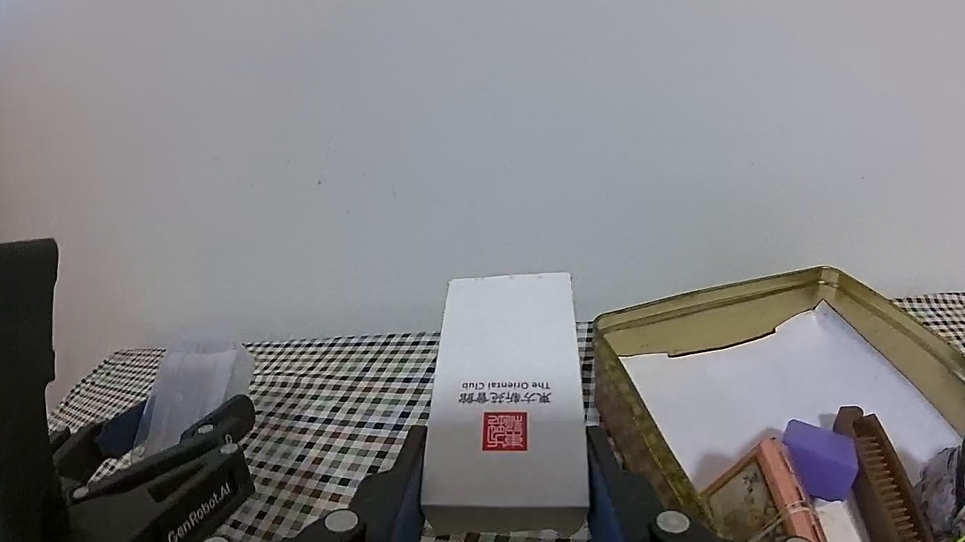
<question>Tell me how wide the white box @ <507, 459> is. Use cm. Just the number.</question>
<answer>4.1</answer>
